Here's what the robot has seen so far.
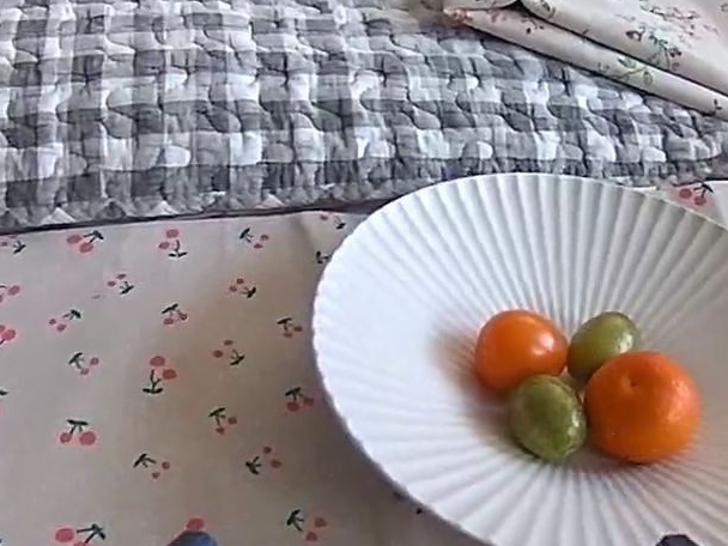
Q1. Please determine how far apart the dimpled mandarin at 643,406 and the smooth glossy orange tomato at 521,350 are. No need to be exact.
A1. 5 centimetres

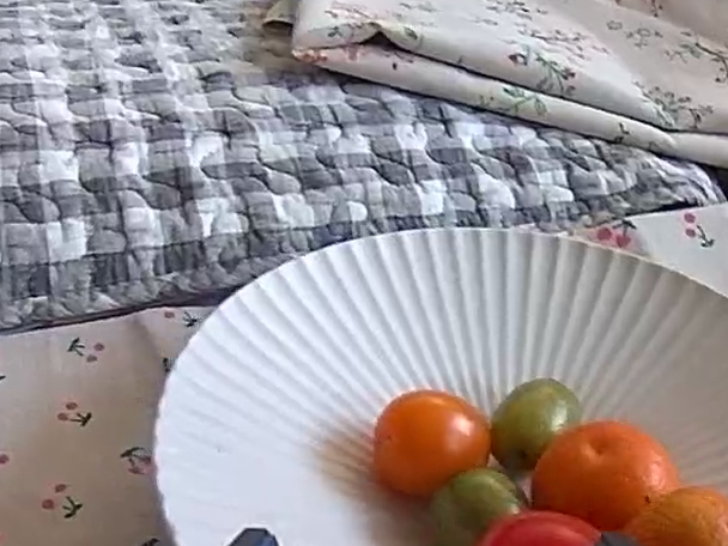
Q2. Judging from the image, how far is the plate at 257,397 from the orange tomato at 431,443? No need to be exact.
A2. 5 centimetres

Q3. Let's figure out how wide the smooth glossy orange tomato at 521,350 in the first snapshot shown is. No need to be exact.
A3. 4 centimetres

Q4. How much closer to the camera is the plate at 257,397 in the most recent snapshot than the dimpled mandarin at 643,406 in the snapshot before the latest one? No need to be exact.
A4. 5 centimetres

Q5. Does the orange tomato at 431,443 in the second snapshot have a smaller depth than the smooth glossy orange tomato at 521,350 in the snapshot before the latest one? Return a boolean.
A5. true

